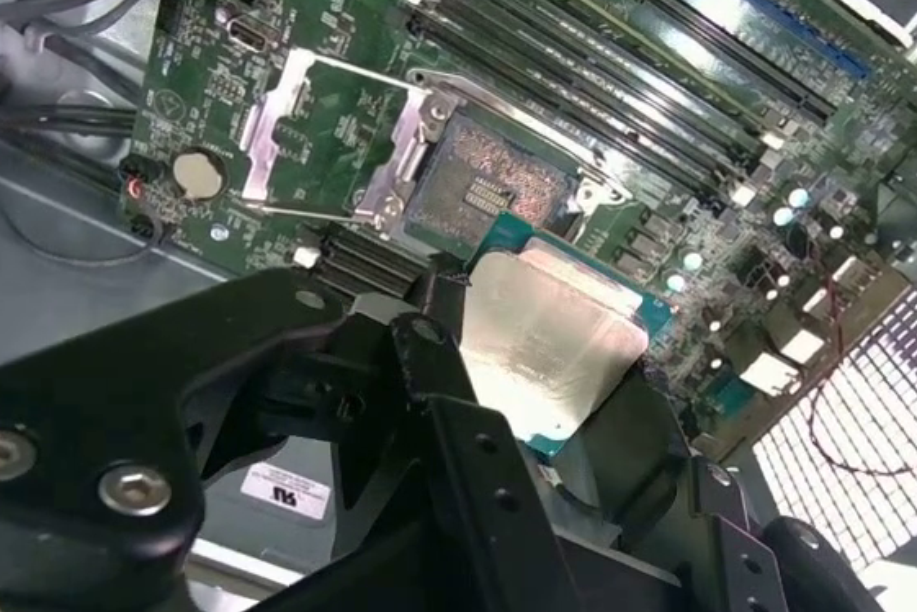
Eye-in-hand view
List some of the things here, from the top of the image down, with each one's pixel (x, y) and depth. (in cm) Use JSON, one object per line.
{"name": "black RAM slot", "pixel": [456, 36], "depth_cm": 24.2}
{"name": "black cable", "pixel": [107, 74], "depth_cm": 26.9}
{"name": "metal CPU socket", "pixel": [474, 174], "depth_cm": 26.9}

